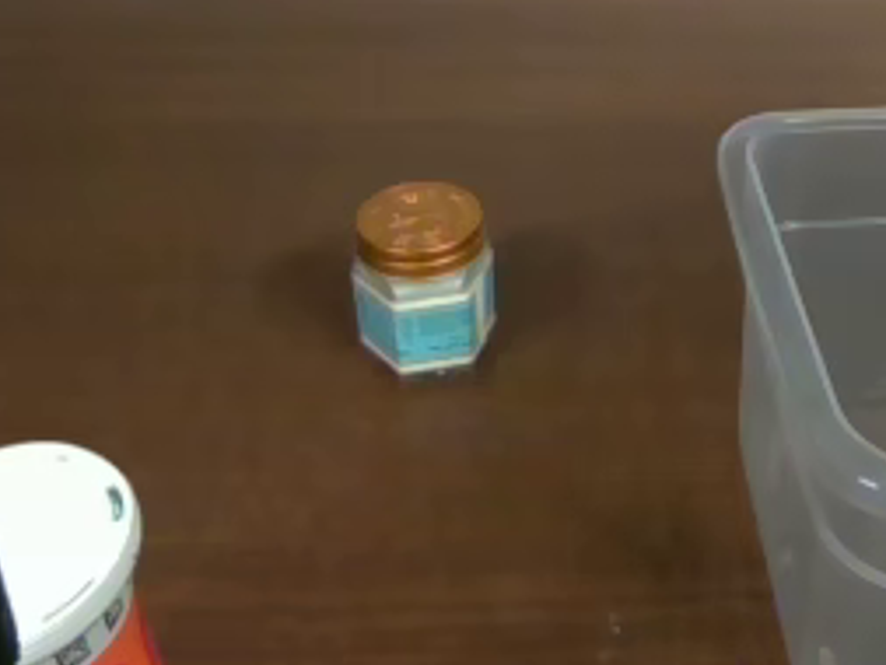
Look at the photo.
Question: Starting at the gold-lidded Tiger Balm jar in the picture, which horizontal direction leads toward the white cap near column 43, row 491, right or left?
Answer: Left.

Question: If the gold-lidded Tiger Balm jar and the white cap near column 43, row 491 swapped places, on which side of the white cap near column 43, row 491 would the gold-lidded Tiger Balm jar then be in the image, right or left?
Answer: Left.

Question: If the camera faces along -z, as in OpenGL, which would have the larger z coordinate, the white cap near column 43, row 491 or the gold-lidded Tiger Balm jar?
Answer: The white cap.

Question: Under the convention that brightness falls off with distance from the lens in a depth image, which object shows up more dimly, the gold-lidded Tiger Balm jar or the white cap near column 43, row 491?
Answer: The gold-lidded Tiger Balm jar.

Question: With scissors working down from the picture's top, which of the gold-lidded Tiger Balm jar or the white cap near column 43, row 491 do they reach first?
Answer: The gold-lidded Tiger Balm jar.

